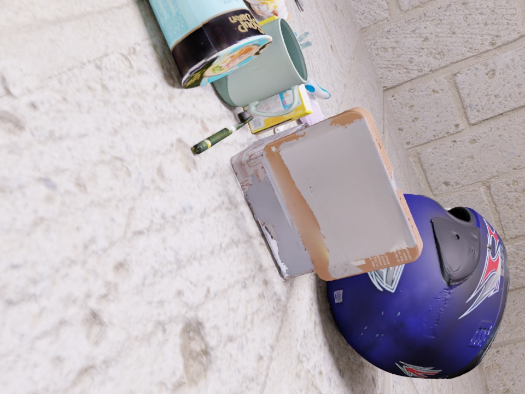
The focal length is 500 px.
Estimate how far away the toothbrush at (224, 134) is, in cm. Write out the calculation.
Opposite edges: (193, 154), (249, 113)
Actual size across the view: about 8.3 cm
Apparent size = sqrt((249 - 193)^2 + (154 - 113)^2) = 69 px
Depth = focal length * actual size / apparent size = 500 * 8.3 / 69 = 60.1 cm
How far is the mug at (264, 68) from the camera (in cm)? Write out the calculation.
Opposite edges: (212, 84), (301, 48)
Actual size across the view: about 12.1 cm
Apparent size = sqrt((301 - 212)^2 + (84 - 48)^2) = 96 px
Depth = focal length * actual size / apparent size = 500 * 12.1 / 96 = 63.0 cm
